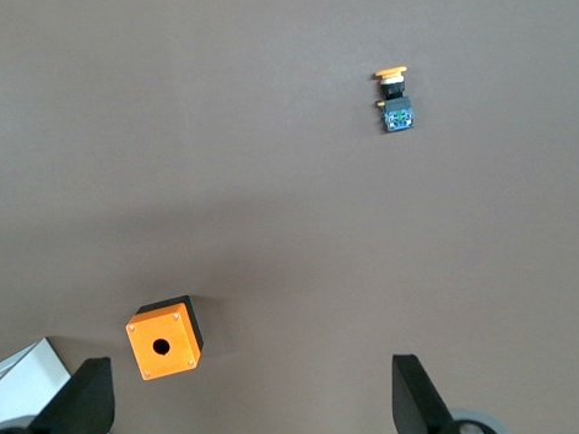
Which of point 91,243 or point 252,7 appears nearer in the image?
point 252,7

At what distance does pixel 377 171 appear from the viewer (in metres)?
0.624

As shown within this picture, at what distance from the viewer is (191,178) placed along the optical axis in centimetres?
62.2

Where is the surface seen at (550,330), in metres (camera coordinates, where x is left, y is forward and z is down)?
(-0.364, 0.671, 0.158)

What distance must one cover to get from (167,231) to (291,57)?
280 millimetres

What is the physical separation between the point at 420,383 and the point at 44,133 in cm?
61.4

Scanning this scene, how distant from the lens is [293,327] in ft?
2.180

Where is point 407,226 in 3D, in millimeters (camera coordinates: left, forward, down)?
(-158, 639, 12)

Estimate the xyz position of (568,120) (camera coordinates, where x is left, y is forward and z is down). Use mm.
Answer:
(-364, 614, -126)

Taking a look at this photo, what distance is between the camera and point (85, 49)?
587mm

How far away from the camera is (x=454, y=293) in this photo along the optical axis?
2.159 ft

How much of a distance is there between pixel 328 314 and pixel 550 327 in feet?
1.022

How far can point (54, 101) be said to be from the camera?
59.9 centimetres

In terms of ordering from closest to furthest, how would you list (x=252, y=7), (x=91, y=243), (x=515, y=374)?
(x=252, y=7), (x=91, y=243), (x=515, y=374)

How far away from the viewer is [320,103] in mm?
606

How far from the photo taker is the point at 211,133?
611 mm

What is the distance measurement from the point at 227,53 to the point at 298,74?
94 millimetres

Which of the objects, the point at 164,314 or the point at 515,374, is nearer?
the point at 164,314

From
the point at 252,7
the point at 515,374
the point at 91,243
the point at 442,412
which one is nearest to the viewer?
the point at 442,412

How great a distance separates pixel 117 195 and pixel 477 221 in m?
0.482

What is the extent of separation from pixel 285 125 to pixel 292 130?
1.1 centimetres

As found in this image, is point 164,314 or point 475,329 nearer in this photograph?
point 164,314

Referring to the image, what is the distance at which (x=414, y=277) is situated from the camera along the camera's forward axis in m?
0.653
